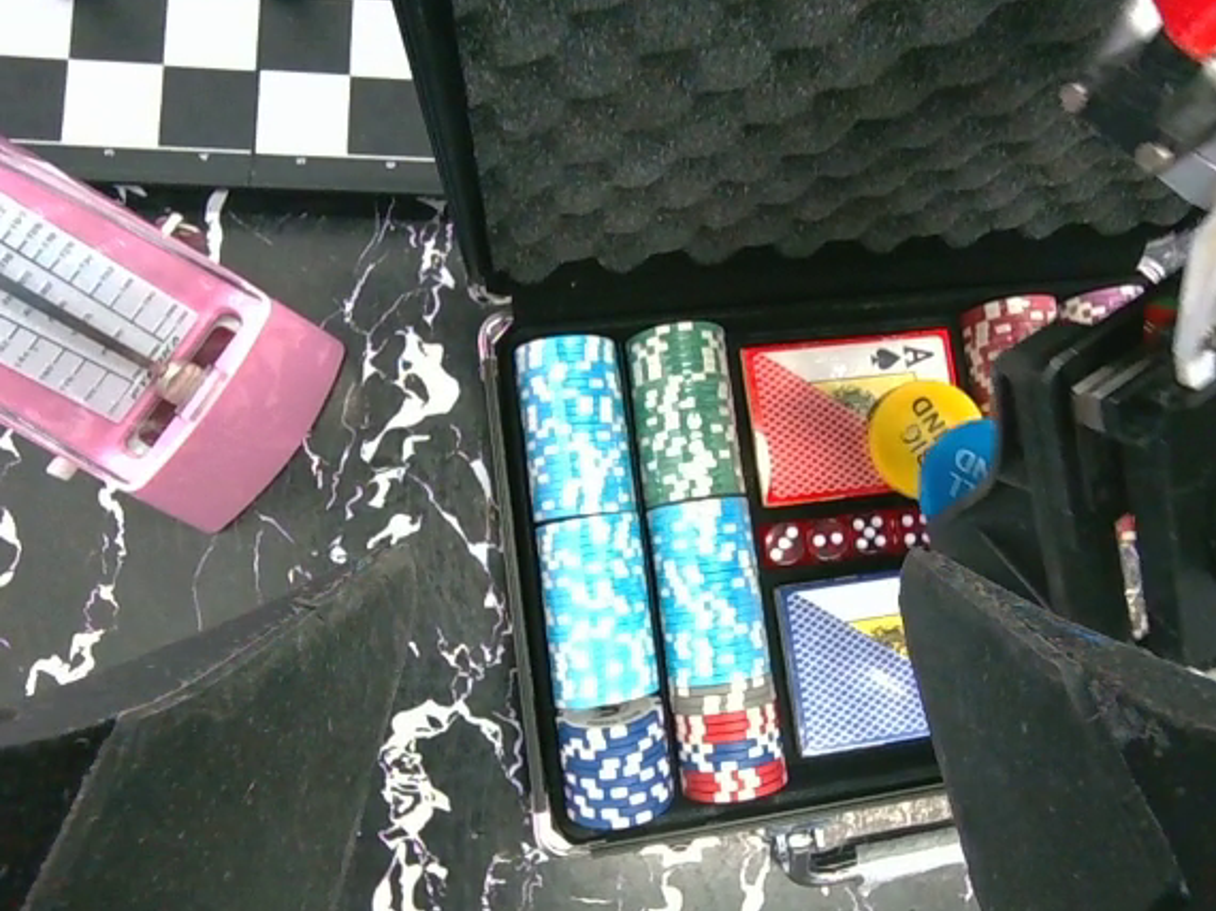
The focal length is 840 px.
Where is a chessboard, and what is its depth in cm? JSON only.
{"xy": [173, 73], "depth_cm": 33.3}
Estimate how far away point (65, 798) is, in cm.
6.3
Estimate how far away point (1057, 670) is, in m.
0.092
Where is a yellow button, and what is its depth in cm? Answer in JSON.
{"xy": [918, 410], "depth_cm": 34.2}
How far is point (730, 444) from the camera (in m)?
0.321
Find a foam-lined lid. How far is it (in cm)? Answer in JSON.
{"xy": [713, 105], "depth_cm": 23.0}
